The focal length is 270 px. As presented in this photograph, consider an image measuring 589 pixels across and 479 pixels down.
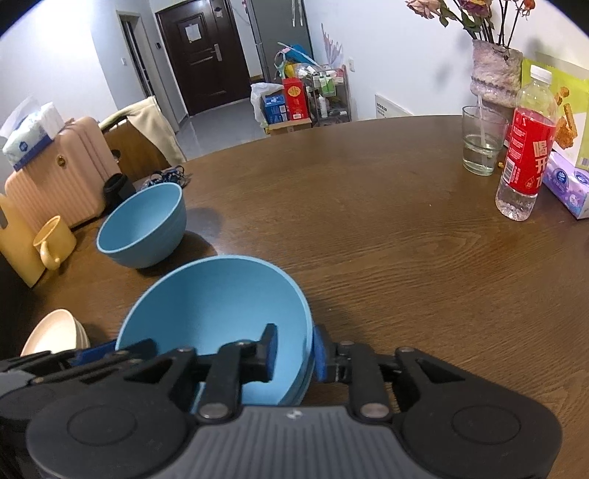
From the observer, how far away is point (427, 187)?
380mm

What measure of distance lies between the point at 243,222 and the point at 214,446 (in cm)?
37.0

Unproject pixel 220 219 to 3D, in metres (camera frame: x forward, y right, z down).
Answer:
(0.413, -0.118, -0.073)

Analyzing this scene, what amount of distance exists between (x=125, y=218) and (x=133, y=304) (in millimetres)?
152

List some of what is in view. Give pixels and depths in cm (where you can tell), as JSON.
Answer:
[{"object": "red-labelled bottle", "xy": [528, 147]}, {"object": "brown table", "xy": [387, 240], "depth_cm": 32.2}, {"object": "purple tissue box", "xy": [568, 188]}, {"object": "flower vase", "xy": [494, 74]}, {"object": "glass", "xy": [482, 146]}]

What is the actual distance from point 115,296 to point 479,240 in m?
0.516

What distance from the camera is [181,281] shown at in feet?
0.648

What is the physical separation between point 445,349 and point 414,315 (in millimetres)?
47

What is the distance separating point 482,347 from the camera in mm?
210

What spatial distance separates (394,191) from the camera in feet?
1.261

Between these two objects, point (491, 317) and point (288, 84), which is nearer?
point (491, 317)

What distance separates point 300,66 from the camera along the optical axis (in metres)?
1.679

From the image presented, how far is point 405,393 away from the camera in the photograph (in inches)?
2.84

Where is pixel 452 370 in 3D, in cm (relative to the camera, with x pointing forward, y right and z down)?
(7.0, 4.8, 3.2)

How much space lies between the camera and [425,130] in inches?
20.56

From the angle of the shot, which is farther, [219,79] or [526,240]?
[219,79]

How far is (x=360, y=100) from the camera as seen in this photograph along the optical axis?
156.0 cm
